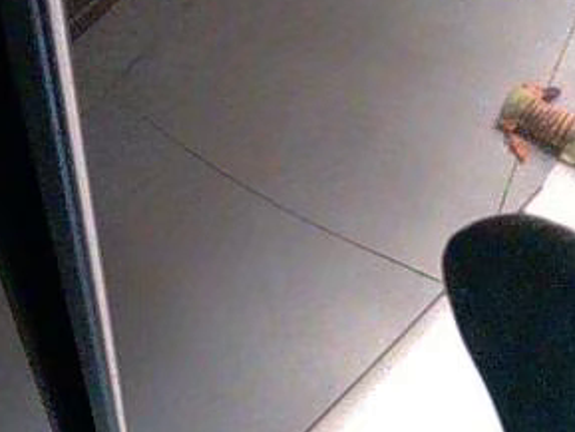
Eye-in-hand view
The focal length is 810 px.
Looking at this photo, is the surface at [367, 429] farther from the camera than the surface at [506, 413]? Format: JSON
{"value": true}
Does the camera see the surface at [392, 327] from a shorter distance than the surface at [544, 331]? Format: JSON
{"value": false}
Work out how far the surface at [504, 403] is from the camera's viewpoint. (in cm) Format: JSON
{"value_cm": 9.8}
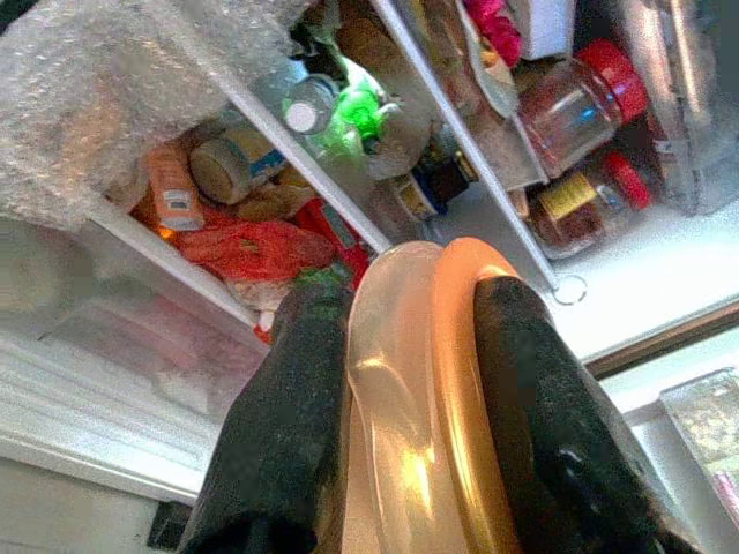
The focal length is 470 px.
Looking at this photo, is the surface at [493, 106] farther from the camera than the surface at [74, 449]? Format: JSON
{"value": false}
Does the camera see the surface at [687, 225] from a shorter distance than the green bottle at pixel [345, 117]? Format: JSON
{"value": true}
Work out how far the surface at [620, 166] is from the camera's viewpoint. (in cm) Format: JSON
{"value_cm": 56.4}
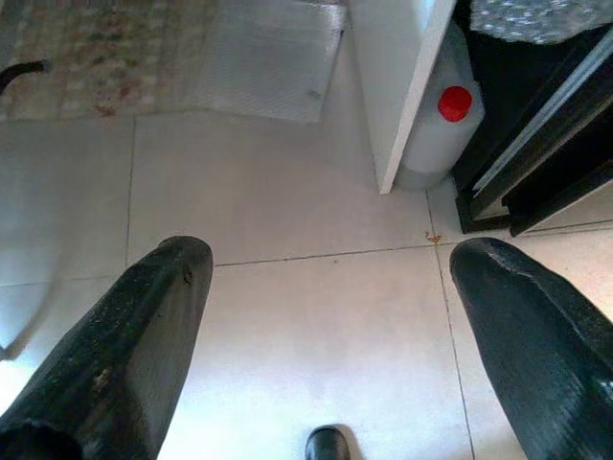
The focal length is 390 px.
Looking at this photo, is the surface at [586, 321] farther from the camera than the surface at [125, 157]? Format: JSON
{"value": false}
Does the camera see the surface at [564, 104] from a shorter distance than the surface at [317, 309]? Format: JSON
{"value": true}
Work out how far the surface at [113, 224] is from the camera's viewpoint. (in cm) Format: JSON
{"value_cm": 73.3}
